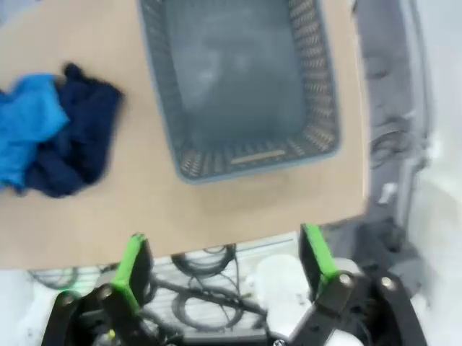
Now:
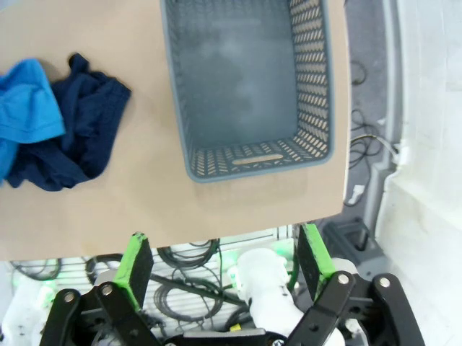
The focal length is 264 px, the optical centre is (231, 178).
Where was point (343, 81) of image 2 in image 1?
[352, 66]
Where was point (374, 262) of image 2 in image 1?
[408, 264]
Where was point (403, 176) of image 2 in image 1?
[434, 171]
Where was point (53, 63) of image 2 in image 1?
[50, 73]
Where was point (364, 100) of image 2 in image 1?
[388, 94]
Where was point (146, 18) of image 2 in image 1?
[133, 20]
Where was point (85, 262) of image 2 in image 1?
[100, 271]
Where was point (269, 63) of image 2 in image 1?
[266, 53]
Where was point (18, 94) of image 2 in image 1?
[15, 106]
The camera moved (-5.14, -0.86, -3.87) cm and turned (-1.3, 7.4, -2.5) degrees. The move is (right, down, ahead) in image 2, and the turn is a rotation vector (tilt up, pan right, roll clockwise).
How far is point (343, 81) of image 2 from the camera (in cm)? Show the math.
In image 1: (352, 66)
Lens distortion: too large to triangulate
Depth by eye ~ 46.7 cm
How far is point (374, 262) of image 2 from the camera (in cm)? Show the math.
In image 1: (408, 264)
Lens distortion: too large to triangulate
Depth by eye ~ 144.8 cm
